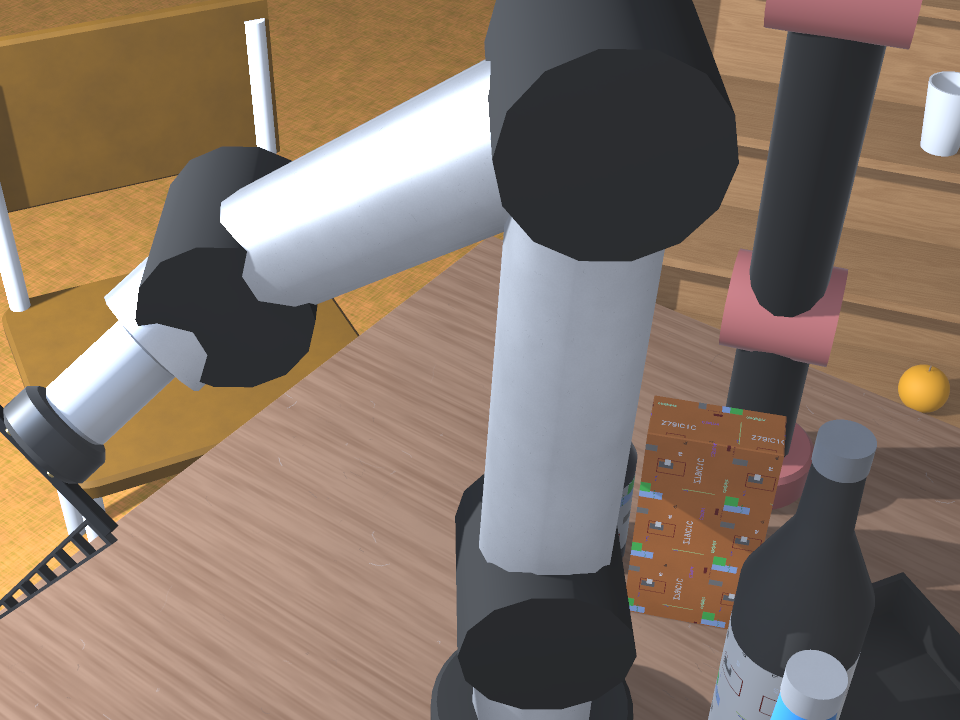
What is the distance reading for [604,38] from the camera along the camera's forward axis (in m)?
0.510

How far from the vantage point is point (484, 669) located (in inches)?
29.27

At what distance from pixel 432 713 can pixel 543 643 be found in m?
0.154

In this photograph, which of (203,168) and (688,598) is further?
(688,598)

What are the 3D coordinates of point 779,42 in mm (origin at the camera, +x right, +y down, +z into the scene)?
(437, -464, 1889)

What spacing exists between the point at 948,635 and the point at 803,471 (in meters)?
0.179

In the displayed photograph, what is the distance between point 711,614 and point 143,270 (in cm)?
47.3

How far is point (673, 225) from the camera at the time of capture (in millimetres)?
555

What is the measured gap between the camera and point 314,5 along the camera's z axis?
3.738 meters

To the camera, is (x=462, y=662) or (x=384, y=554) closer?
(x=462, y=662)

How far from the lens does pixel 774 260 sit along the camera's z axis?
893 millimetres

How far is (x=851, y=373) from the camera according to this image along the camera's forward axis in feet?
6.904

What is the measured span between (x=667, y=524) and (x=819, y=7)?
0.365m

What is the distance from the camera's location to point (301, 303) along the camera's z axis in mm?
730

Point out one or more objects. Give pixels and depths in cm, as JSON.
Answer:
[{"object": "box", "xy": [701, 507], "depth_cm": 87.8}]

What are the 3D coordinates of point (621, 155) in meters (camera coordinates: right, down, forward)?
(0.058, -0.084, 0.533)

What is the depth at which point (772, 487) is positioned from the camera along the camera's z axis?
0.853 metres

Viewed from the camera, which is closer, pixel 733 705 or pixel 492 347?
pixel 733 705
